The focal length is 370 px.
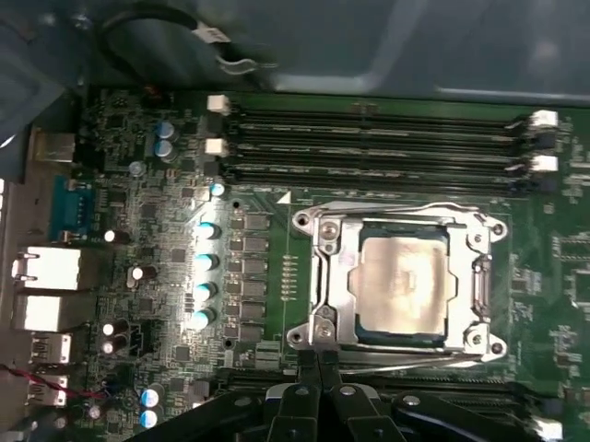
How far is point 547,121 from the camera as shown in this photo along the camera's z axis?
161 mm

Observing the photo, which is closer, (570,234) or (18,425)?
(18,425)

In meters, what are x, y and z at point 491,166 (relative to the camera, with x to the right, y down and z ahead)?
(0.095, -0.028, 0.174)

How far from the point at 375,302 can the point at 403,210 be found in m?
0.045

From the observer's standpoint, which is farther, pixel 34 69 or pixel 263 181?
pixel 263 181

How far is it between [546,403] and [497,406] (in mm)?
20

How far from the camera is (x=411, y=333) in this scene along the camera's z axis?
0.165 metres

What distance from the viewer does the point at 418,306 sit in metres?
0.165

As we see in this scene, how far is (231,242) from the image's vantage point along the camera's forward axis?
175 mm

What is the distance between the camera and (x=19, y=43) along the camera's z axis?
11.0 cm

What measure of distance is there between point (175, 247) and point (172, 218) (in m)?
0.014

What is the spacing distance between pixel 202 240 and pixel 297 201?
0.162 feet

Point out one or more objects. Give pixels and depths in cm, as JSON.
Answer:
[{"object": "cpu cover", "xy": [331, 267], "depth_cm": 17.0}]

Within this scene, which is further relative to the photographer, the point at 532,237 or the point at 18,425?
the point at 532,237

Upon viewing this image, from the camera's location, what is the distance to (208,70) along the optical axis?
0.166 m

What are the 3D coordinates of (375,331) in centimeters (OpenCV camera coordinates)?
(3.8, 4.8, 16.7)

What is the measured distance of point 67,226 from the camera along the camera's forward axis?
16.9cm

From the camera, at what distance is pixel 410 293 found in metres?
0.166
